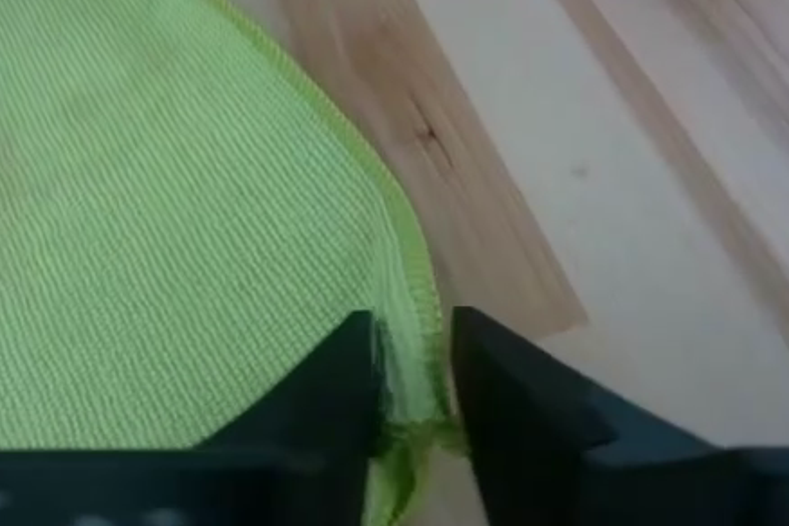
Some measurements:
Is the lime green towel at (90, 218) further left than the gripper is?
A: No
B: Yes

B

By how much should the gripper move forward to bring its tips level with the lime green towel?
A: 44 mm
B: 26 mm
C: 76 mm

A

